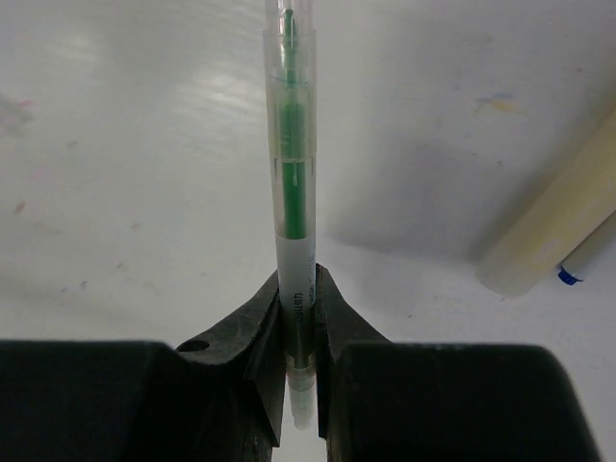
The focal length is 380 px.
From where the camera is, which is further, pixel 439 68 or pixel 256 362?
pixel 439 68

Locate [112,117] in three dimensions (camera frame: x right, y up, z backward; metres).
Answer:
(-0.083, 0.045, -0.153)

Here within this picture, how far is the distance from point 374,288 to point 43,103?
0.16m

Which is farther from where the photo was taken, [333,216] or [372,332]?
[333,216]

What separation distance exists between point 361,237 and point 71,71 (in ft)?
0.44

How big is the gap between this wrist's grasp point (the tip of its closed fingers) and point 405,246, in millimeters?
49

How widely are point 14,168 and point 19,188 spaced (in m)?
0.01

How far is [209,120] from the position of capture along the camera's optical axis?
147 mm

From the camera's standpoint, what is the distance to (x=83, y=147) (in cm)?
16.3

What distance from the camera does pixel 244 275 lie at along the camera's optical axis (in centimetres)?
19.0

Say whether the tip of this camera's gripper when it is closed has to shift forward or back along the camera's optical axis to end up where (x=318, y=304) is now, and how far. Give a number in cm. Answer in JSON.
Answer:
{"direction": "back", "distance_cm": 4.2}

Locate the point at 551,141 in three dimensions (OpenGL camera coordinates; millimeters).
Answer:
(83, 31, -132)

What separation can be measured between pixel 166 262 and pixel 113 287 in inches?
1.70

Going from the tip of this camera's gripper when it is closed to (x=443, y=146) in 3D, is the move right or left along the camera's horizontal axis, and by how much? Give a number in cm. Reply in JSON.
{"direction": "right", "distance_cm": 5.2}

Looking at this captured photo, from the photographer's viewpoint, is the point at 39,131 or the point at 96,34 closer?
the point at 96,34

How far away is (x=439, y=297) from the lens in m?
0.18

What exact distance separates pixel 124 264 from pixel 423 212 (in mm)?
153

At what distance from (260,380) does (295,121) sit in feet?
0.20

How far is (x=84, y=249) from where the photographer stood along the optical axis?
0.20 m

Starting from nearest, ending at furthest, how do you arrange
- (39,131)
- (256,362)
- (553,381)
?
1. (553,381)
2. (256,362)
3. (39,131)

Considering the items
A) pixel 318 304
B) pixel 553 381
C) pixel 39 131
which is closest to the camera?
pixel 553 381

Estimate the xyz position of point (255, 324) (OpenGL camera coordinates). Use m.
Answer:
(-0.014, -0.023, -0.091)

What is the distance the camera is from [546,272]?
0.492 ft

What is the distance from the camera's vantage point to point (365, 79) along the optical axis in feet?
0.43

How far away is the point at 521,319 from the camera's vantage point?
0.585 feet

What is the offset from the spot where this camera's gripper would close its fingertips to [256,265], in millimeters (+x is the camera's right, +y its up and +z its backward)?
(-23, 1, -36)

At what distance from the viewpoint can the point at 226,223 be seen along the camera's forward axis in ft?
0.57
